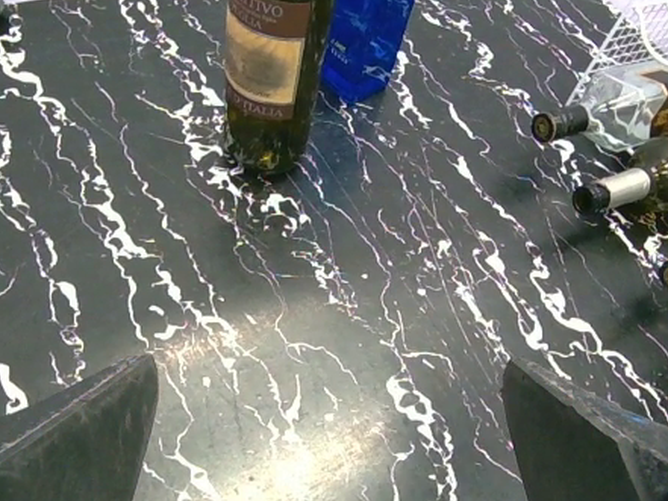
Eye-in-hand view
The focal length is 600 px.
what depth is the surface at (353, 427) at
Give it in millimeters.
414
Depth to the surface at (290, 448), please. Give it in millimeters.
397
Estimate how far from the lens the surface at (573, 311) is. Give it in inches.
20.0
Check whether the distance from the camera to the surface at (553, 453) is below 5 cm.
no
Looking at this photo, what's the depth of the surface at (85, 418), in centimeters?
10.5
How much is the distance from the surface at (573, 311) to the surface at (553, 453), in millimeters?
429
